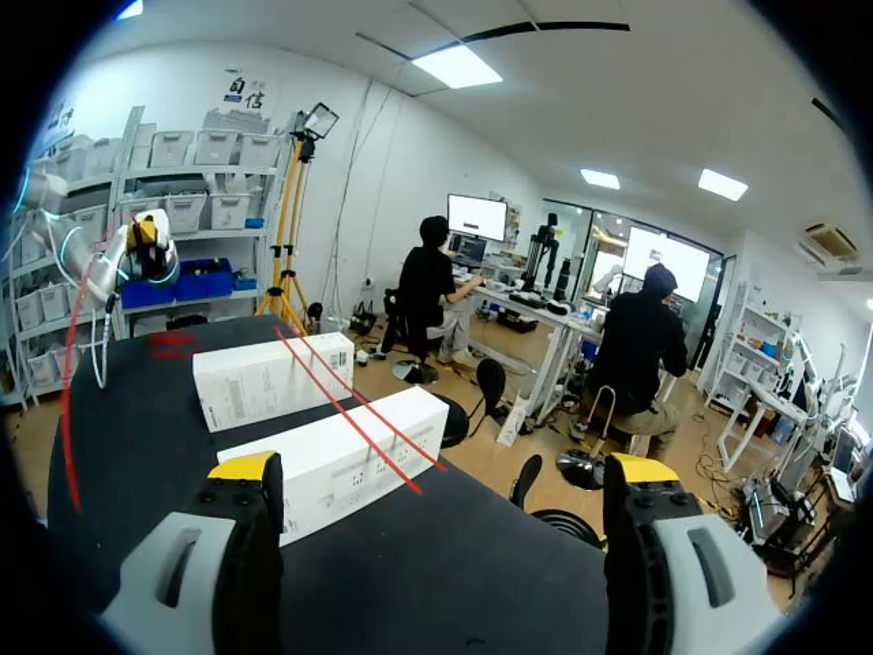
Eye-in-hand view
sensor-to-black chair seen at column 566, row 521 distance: 744 mm
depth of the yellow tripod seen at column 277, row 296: 1801 mm
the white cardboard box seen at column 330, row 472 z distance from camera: 239 mm
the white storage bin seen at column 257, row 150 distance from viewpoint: 1269 mm
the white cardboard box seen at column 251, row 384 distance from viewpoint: 356 mm
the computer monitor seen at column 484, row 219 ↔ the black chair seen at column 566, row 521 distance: 2275 mm
